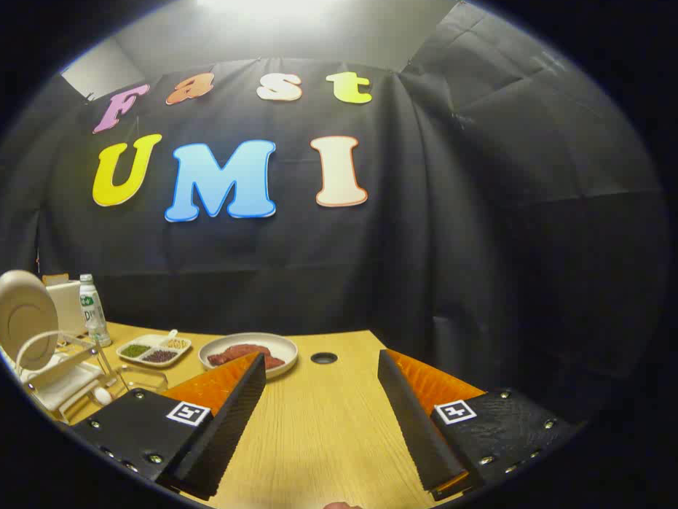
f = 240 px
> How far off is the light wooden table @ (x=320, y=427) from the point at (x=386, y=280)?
0.576 metres
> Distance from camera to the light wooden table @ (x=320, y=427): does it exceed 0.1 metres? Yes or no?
yes
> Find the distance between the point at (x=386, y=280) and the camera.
0.745 metres
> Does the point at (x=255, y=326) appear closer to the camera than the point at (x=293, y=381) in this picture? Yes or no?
no
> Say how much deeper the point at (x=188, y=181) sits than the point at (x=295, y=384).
0.273 metres
